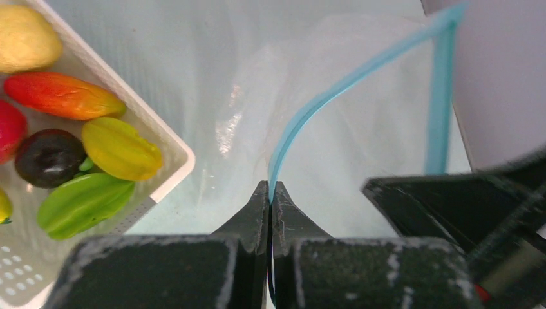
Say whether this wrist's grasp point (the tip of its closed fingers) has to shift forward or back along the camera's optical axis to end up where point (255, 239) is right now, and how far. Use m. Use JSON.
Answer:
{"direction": "back", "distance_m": 0.073}

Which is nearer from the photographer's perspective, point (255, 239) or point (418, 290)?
point (418, 290)

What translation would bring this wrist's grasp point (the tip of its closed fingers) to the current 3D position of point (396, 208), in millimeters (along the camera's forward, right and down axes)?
(32, 81, 17)

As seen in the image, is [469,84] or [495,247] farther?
[469,84]

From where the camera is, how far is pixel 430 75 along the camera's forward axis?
0.568 metres

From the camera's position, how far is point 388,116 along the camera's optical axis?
1.681 ft

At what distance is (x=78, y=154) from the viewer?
0.994 feet

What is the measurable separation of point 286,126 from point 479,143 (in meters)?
0.453

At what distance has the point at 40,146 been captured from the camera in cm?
28.5

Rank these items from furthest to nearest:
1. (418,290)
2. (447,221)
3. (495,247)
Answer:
1. (447,221)
2. (495,247)
3. (418,290)

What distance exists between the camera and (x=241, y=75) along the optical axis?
434 mm

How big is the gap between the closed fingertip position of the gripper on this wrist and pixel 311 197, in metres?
0.294

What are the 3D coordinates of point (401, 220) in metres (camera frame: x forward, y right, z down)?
(0.178, 0.082, 0.042)

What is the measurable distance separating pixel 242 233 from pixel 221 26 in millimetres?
430

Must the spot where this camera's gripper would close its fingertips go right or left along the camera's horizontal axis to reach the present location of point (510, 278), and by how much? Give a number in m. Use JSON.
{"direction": "right", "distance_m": 0.104}

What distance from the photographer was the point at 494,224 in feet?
0.454

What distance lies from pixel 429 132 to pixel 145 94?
0.506 m

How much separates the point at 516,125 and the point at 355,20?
37.1 cm

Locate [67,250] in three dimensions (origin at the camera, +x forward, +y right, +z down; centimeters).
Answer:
(32.0, -24.3, 11.1)

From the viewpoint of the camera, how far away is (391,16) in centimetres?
56.5

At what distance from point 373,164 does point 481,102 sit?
0.310m

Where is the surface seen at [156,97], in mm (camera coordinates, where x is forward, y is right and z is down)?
(386, -165, -80)

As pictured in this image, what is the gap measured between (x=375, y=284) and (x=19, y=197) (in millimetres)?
417

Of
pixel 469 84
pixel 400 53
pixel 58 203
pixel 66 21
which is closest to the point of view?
pixel 58 203

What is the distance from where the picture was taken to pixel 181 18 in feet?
1.377

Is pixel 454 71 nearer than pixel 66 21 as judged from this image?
No

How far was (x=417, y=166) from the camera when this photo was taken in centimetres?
51.1
